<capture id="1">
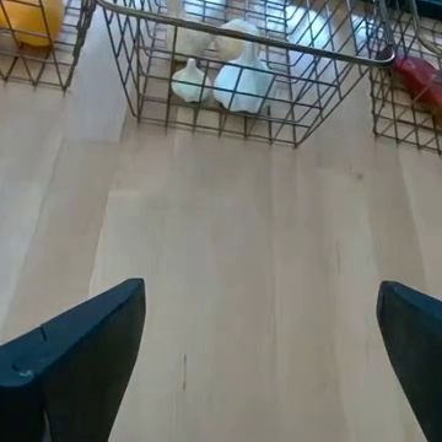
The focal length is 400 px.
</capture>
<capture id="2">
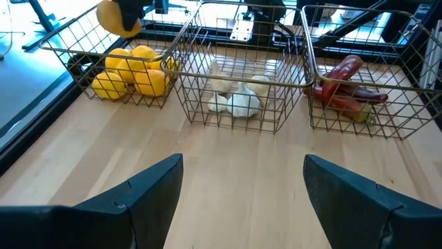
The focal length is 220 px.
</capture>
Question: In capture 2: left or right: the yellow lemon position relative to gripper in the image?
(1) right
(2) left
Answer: 2

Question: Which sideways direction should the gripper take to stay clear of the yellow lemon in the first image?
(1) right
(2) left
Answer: 1

